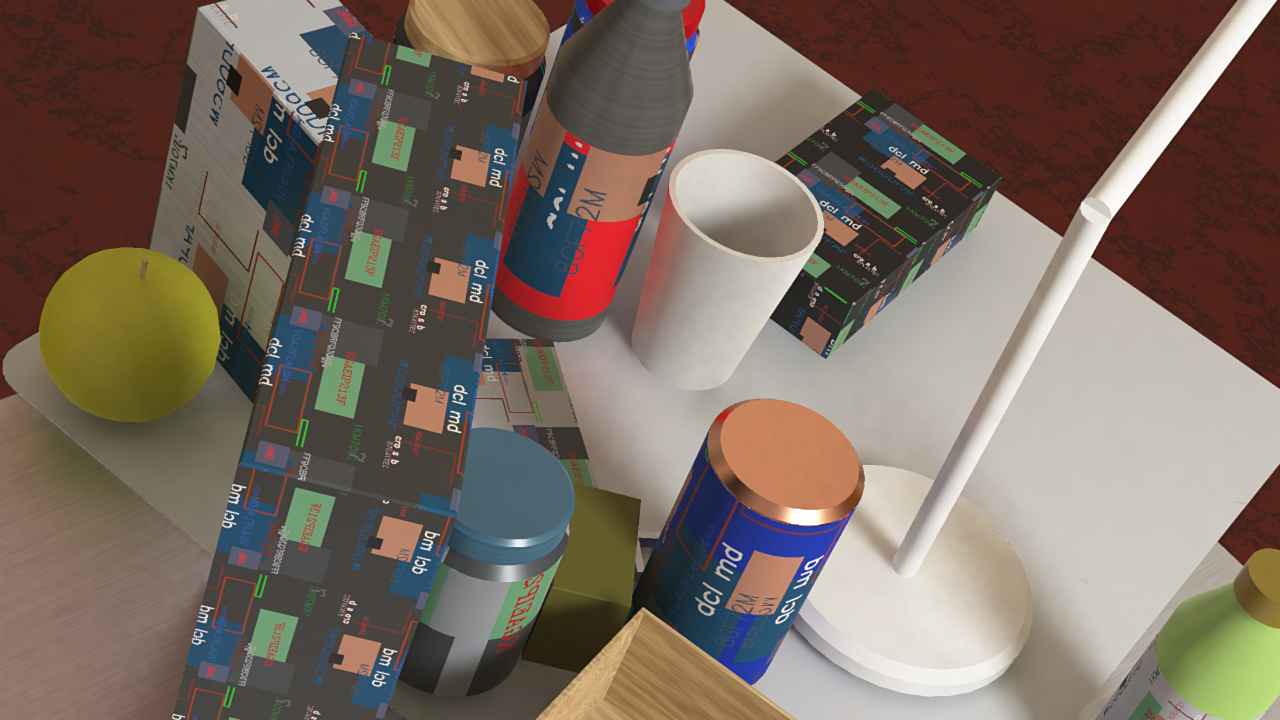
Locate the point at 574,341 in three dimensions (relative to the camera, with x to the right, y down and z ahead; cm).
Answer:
(-3.1, -0.9, 110.4)

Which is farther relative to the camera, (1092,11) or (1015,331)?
(1092,11)

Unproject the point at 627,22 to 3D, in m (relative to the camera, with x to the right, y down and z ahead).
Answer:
(-0.005, -0.144, 0.991)

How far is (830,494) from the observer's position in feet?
2.98

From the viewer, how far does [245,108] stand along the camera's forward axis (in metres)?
0.94

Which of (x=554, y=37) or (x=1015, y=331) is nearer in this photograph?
(x=1015, y=331)

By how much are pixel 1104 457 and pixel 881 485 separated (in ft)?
0.49

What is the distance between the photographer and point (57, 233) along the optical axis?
219.5 cm

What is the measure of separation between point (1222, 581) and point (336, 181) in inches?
23.12

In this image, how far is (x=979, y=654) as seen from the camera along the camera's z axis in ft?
3.33

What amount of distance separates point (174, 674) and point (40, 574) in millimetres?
69

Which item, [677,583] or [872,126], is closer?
[677,583]

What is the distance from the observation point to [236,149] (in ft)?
3.15

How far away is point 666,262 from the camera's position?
1058 millimetres

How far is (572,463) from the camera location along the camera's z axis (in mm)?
1010

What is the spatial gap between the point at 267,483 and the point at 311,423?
0.02m

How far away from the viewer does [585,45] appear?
1005 mm

